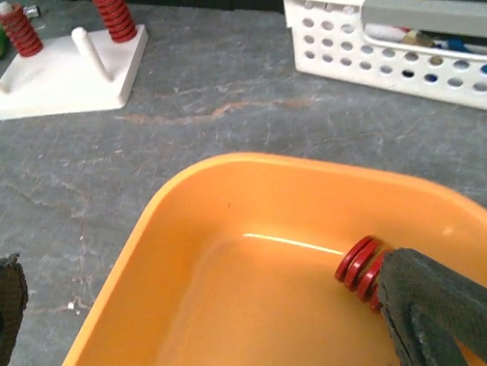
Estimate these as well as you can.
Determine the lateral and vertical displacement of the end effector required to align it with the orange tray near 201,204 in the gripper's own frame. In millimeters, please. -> 4 millimeters right; 51 millimeters down.
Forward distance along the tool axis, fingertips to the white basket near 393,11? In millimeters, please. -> 163 millimeters.
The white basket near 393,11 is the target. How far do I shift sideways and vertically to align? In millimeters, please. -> 118 millimeters right; 44 millimeters up.
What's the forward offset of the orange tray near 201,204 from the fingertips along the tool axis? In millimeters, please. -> 101 millimeters.
